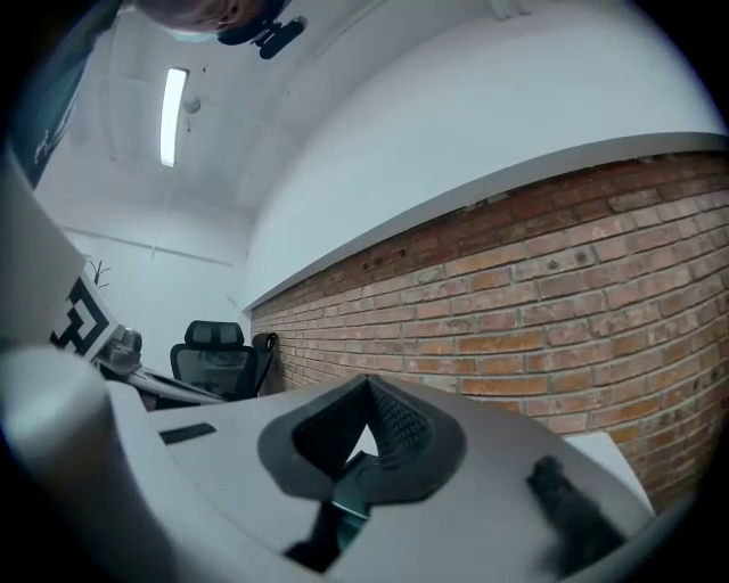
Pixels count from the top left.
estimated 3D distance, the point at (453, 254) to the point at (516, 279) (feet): 0.7
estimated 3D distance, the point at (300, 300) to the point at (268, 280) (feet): 1.4
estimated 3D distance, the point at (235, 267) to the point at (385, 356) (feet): 9.8
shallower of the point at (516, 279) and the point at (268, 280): point at (516, 279)
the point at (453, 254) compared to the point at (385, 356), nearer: point at (453, 254)
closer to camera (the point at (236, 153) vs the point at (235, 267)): point at (236, 153)
